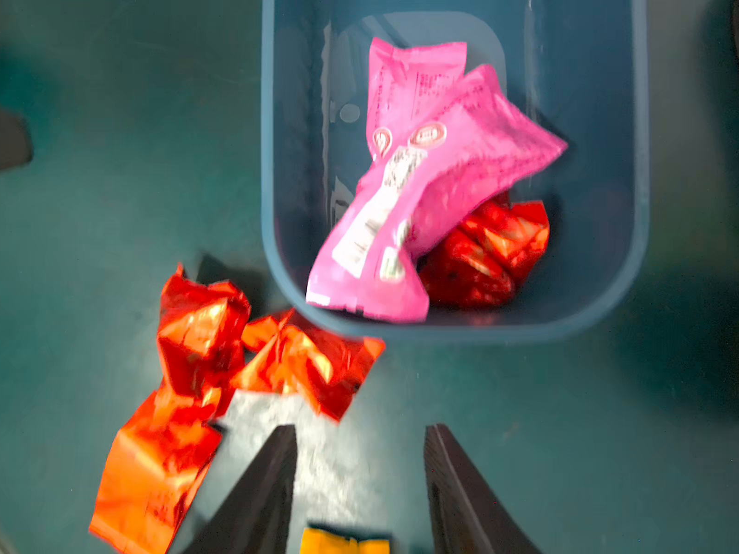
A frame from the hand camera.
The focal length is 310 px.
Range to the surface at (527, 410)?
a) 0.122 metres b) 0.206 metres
b)

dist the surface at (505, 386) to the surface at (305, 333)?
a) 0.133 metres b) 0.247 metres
a)

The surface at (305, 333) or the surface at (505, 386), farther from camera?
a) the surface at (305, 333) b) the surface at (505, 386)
b)

